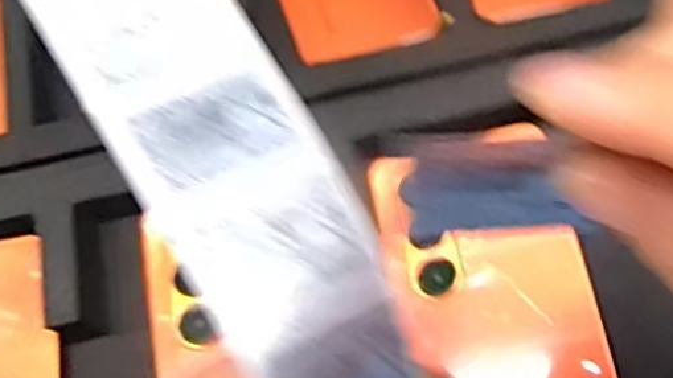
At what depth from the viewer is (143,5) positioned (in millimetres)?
226

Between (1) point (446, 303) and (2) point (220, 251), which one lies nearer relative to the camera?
(2) point (220, 251)

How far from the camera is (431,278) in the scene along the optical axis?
300mm

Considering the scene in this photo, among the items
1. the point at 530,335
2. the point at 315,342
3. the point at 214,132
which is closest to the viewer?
the point at 315,342

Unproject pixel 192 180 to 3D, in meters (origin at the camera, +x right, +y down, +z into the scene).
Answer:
(-0.034, -0.001, 0.200)

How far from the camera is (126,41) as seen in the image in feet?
0.73

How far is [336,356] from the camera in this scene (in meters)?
0.19

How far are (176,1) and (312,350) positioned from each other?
0.10 m

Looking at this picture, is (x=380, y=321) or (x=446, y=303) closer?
(x=380, y=321)

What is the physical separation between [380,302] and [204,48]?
0.08m

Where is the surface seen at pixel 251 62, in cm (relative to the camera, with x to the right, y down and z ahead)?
(-2.1, -3.3, 21.9)

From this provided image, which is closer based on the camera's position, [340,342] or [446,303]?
[340,342]

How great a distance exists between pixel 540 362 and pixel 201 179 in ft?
0.50

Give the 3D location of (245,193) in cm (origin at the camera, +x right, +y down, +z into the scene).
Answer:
(-2.2, 0.2, 19.9)

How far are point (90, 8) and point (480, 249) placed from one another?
0.16 meters

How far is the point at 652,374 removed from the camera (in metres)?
0.27

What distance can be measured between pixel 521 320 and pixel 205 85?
15.0 centimetres

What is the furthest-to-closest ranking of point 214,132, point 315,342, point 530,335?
point 530,335
point 214,132
point 315,342

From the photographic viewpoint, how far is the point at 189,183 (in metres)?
0.20

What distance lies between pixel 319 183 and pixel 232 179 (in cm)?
2.1

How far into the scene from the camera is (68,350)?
329 millimetres

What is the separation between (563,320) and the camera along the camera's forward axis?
285 millimetres

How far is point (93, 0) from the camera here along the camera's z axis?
0.23 meters
